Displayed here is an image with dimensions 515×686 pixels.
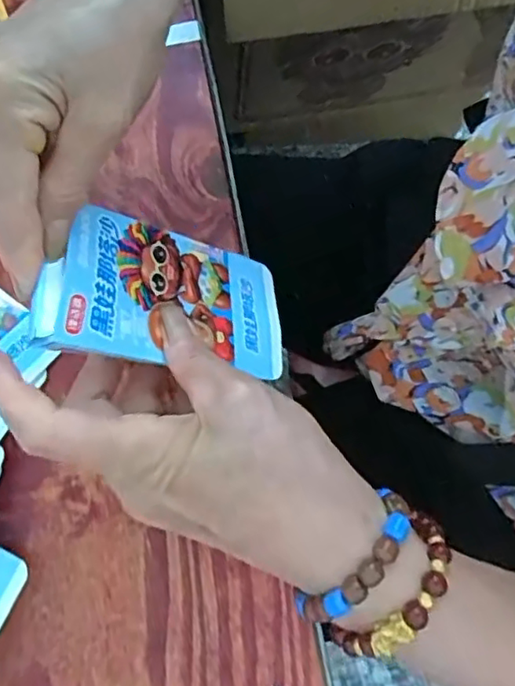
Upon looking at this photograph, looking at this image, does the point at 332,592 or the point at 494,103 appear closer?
the point at 332,592

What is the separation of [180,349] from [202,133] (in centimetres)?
18.5

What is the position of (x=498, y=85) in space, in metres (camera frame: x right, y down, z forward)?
(0.126, -0.138, 0.318)

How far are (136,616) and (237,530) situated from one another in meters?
0.129

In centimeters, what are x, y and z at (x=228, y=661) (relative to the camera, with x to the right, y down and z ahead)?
(-1.7, 14.9, 32.7)

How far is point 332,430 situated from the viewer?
548 mm

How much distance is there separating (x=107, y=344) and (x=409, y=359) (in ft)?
0.614

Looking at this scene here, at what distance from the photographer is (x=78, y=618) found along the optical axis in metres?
0.323

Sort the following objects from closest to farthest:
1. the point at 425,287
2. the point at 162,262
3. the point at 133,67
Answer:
the point at 133,67
the point at 162,262
the point at 425,287

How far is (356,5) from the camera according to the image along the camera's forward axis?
0.438 metres

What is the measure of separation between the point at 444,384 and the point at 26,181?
0.252 m

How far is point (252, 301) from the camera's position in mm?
313

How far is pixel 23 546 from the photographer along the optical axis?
0.326 meters

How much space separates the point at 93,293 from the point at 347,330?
0.199 meters

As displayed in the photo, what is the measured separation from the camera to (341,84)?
0.699 m

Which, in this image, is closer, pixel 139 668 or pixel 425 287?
pixel 139 668

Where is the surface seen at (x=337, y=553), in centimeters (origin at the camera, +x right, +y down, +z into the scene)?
(2.6, 6.9, 23.0)

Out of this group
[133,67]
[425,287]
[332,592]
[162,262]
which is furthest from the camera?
[425,287]

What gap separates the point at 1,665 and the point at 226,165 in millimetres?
295

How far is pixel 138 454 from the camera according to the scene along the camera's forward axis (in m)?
0.218

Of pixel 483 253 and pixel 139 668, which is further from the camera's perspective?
pixel 139 668

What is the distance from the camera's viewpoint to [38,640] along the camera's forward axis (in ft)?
1.050

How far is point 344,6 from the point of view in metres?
0.436
